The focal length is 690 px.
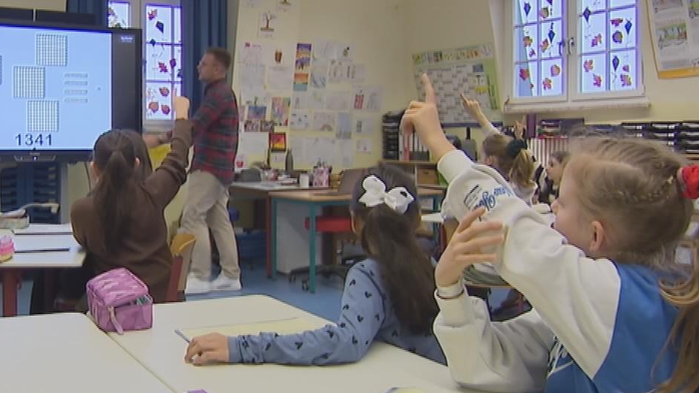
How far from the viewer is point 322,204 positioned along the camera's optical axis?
17.6 feet

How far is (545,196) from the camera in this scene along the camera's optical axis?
427cm

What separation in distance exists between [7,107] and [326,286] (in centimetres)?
270

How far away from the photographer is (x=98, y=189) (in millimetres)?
2586

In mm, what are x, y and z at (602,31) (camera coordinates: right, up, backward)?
(2008, 1355, -5889)

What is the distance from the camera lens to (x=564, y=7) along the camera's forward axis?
20.1 feet

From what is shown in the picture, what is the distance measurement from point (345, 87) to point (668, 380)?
5.84 m

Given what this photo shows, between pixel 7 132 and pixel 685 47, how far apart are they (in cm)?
474

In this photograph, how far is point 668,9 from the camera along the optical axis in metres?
5.27

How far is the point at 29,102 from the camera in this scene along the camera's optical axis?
4.31 m

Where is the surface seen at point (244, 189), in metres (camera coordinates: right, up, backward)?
(-0.92, 0.06, -5.86)

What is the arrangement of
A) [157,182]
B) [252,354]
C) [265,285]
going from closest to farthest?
[252,354], [157,182], [265,285]

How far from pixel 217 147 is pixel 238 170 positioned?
4.11ft

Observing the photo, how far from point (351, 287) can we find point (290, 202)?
13.5ft

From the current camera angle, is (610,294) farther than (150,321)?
No

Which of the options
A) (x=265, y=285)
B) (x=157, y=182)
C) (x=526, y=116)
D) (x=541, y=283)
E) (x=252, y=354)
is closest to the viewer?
(x=541, y=283)

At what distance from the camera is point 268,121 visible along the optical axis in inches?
248

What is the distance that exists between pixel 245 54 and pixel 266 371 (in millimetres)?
5056

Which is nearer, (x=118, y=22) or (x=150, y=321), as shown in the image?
(x=150, y=321)

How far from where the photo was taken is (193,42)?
237 inches

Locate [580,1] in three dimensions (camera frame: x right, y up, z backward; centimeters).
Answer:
(189, 164, -602)

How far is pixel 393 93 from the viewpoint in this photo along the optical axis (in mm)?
7227

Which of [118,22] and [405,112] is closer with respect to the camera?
[405,112]
